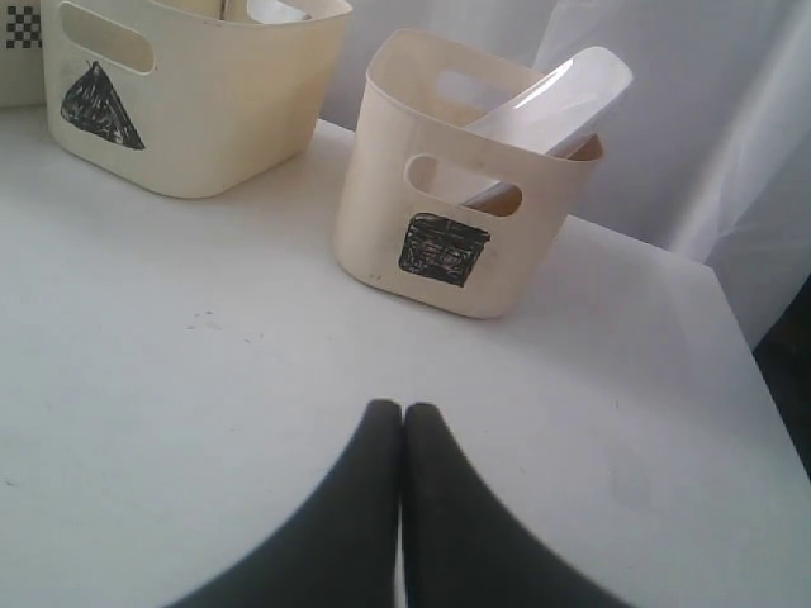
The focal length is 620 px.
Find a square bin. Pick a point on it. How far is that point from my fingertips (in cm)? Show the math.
Where the fingertips would meet: at (401, 445), depth ≈ 12.0 cm
Square bin: at (464, 210), depth ≈ 42.3 cm
Ahead = object depth - fingertip depth = 42.3 - 12.0 = 30.3 cm
Right of the fingertips ≈ 4.1 cm
Down from the fingertips ≈ -7.9 cm
Total distance = √(ahead² + right² + down²) = √(30.3² + 4.1² + (-7.9)²) = 31.6 cm
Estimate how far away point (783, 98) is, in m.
0.686
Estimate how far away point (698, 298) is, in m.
0.640
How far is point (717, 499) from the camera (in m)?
0.401
